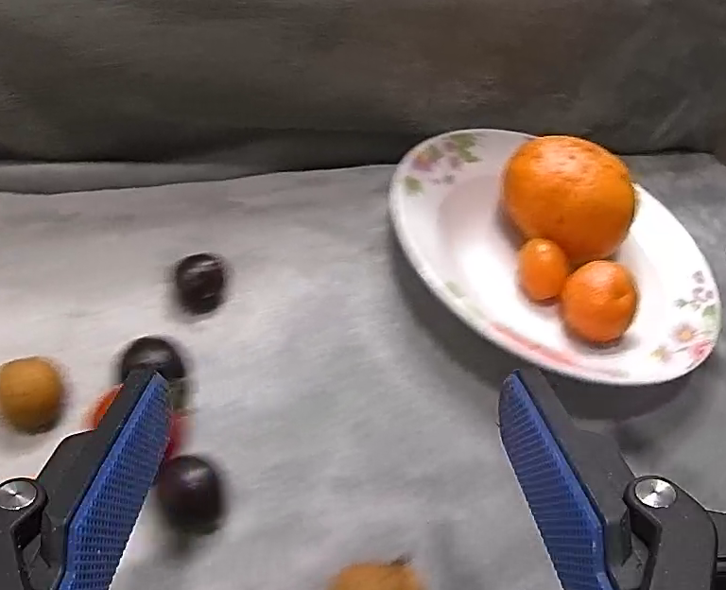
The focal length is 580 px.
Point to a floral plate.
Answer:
(442, 251)

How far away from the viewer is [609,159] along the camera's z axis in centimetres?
27.4

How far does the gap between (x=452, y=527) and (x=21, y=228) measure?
0.223 m

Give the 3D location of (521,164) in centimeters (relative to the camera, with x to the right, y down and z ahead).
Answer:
(7.9, -6.3, 27.5)

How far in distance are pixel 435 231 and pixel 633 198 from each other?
0.106 meters

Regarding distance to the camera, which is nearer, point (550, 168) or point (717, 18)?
point (550, 168)

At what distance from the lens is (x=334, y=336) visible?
240mm

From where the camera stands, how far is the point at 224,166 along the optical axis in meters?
0.300

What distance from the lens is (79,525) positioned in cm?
7.3

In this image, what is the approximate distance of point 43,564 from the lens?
66mm

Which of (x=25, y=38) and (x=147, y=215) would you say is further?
(x=147, y=215)

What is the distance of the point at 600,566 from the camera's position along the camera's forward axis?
7.1 cm

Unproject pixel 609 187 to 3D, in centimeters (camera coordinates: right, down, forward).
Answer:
(12.1, -5.0, 26.2)

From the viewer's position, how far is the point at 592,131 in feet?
1.253

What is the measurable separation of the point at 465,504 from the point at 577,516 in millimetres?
126

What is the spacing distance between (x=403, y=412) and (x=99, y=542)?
155 mm

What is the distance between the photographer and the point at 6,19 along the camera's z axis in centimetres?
18.8

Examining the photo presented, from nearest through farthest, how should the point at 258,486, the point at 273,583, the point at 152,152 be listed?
the point at 273,583 → the point at 258,486 → the point at 152,152
